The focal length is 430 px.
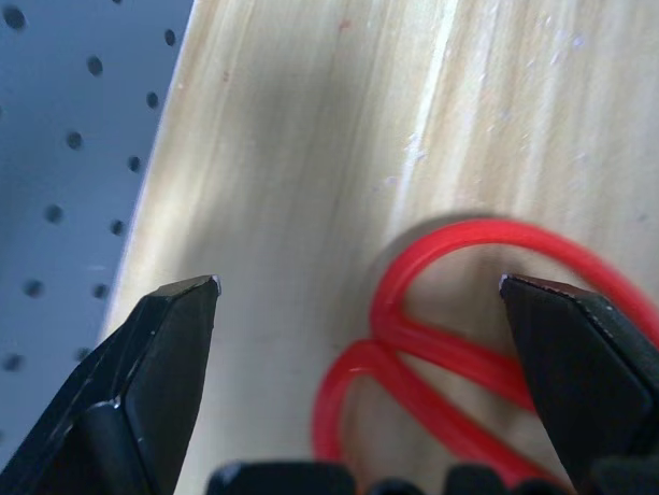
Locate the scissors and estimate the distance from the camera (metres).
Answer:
[434,349], 0.109 metres

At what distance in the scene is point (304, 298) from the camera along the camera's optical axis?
0.432 ft

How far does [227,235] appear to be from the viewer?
0.15m

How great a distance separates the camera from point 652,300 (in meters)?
0.10

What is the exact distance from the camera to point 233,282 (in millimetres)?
143

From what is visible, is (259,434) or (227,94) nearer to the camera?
(259,434)

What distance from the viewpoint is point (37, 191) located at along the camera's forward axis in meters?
0.13

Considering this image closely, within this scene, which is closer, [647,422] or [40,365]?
[647,422]

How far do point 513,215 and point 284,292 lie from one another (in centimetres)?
7.0

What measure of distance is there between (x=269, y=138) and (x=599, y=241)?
0.10m

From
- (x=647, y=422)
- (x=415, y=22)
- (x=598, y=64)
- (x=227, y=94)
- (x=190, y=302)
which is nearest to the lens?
(x=647, y=422)

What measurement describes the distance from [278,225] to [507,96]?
0.08 m

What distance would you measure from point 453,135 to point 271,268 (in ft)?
0.23

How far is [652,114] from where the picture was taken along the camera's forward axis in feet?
0.34

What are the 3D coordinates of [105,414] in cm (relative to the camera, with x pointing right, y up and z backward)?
(-3.2, -2.4, -5.9)

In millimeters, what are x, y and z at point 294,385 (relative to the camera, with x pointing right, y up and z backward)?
(-11, -42, -128)

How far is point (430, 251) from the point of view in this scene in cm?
11.5

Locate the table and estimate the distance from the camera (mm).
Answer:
(306, 156), 139 mm

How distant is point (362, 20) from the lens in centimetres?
13.8
